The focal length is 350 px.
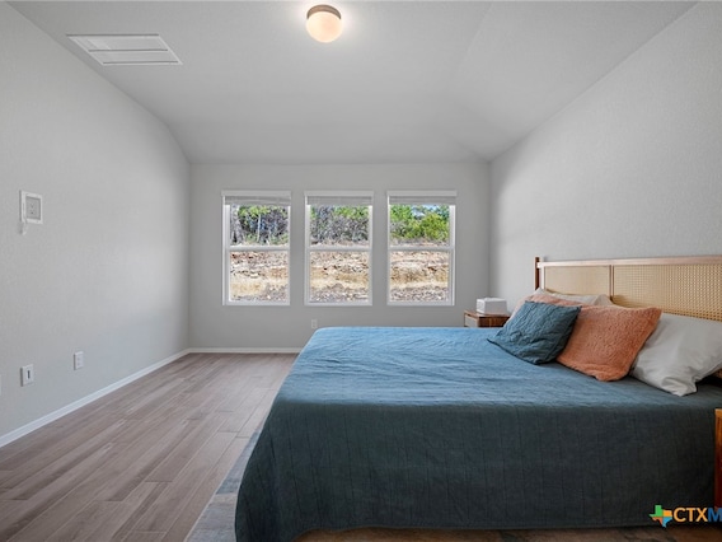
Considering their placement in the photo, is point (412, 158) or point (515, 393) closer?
point (515, 393)

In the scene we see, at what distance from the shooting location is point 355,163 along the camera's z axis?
14.6ft

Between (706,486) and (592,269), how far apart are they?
155 cm

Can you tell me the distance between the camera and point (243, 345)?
14.6 feet

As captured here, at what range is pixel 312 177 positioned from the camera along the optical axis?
14.7 feet

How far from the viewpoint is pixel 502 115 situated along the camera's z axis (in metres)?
3.41

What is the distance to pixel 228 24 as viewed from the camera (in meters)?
2.36

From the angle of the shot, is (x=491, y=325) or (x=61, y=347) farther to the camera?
(x=491, y=325)

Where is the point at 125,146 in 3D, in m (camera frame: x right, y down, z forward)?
(-2.21, -1.16, 3.19)

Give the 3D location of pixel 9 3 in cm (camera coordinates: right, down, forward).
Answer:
(-217, -165, 209)

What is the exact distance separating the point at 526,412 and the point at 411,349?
3.31ft

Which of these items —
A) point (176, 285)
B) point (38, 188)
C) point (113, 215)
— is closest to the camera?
point (38, 188)

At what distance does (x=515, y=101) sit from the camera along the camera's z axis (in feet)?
10.3

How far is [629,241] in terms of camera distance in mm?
2344

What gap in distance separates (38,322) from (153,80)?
2184 mm

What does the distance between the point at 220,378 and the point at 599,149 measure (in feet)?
12.3

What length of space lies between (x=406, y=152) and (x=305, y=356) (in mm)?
3136

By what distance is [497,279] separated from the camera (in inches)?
167

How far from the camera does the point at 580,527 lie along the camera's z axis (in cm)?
138

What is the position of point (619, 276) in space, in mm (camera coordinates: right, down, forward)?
(1735, 37, 2384)

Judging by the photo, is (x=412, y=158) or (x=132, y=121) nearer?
(x=132, y=121)

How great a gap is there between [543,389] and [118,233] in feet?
11.5

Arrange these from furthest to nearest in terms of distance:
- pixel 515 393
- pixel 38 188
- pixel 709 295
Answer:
1. pixel 38 188
2. pixel 709 295
3. pixel 515 393
